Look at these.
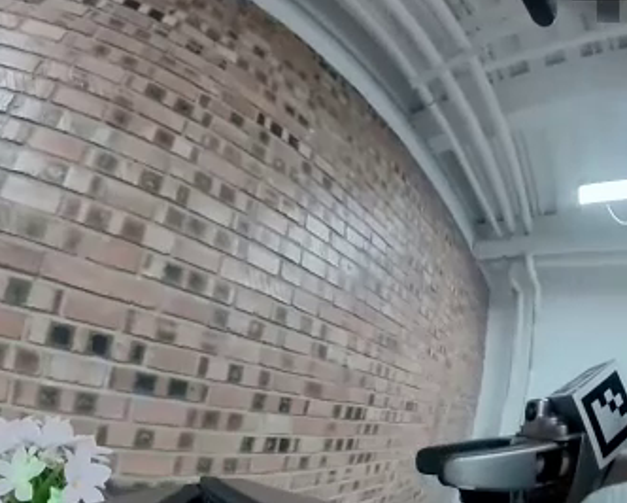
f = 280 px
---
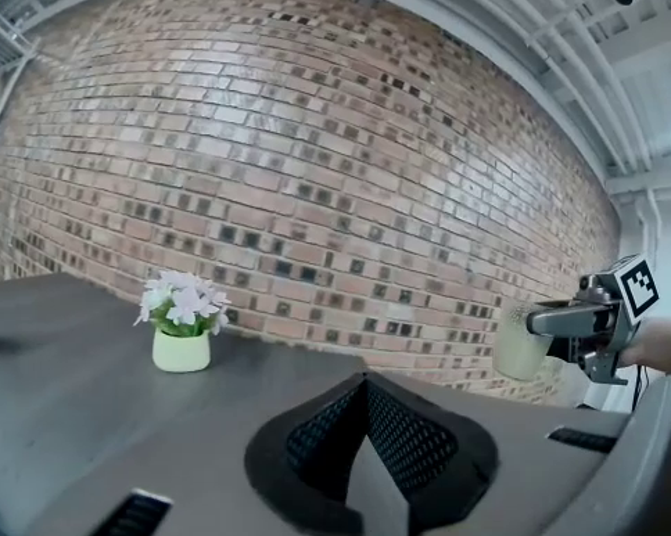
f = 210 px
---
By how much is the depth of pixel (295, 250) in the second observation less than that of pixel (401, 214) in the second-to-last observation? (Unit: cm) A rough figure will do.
83 centimeters
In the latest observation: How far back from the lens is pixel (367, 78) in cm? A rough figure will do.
61 centimeters
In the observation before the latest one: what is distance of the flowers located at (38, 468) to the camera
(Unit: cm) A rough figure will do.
13 centimeters
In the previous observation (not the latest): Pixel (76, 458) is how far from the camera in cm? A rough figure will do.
17 centimeters
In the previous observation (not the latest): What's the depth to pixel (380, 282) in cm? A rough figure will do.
120 centimeters
